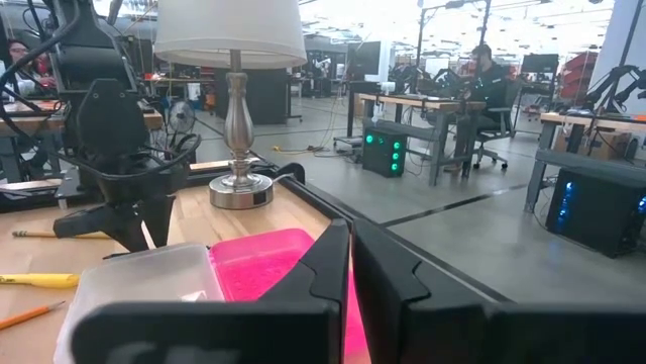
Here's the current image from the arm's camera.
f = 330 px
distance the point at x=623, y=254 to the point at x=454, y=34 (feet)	9.9
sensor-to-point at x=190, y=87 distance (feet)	16.1
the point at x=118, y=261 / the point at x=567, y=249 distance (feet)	8.7
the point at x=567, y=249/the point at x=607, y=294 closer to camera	point at x=607, y=294
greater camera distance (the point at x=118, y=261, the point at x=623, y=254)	point at x=623, y=254
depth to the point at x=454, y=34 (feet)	13.3
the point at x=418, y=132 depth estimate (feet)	11.1
